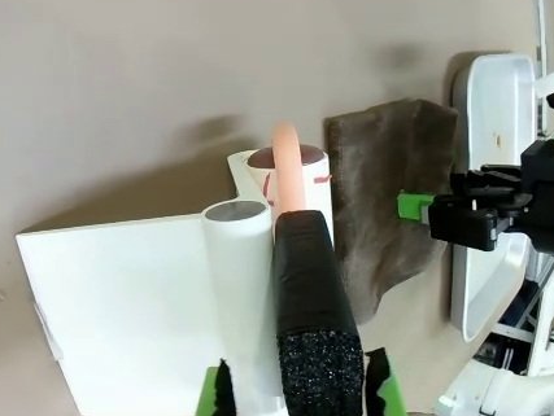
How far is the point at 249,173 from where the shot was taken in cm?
24.5

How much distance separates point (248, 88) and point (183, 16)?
0.060 m

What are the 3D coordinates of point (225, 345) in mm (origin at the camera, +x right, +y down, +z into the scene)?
(-21, 56, 186)

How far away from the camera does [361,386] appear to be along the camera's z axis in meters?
0.115

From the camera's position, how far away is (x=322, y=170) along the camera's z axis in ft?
0.769

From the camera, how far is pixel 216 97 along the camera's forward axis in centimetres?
25.3

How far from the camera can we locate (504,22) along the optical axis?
58.8cm

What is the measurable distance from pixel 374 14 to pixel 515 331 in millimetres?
2028

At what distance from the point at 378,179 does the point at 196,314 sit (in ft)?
0.733

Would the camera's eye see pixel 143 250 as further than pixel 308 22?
No

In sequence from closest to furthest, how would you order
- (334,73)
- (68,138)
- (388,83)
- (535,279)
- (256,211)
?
(256,211) < (68,138) < (334,73) < (388,83) < (535,279)

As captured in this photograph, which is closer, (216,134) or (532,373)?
(216,134)

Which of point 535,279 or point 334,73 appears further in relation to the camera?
point 535,279

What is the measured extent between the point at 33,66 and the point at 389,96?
0.945 ft

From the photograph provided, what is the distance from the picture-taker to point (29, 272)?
0.186 metres

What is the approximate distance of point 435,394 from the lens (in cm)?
59.8

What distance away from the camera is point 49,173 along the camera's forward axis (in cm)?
19.1

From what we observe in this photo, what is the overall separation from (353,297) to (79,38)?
0.899 ft

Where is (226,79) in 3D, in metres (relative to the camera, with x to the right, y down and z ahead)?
(-0.028, -0.072, 0.256)

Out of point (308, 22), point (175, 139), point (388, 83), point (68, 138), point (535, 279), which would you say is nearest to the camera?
point (68, 138)

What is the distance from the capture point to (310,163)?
23.0 centimetres

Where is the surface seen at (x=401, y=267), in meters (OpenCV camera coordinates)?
(0.116, 0.054, 0.425)

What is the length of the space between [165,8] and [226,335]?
0.526 feet
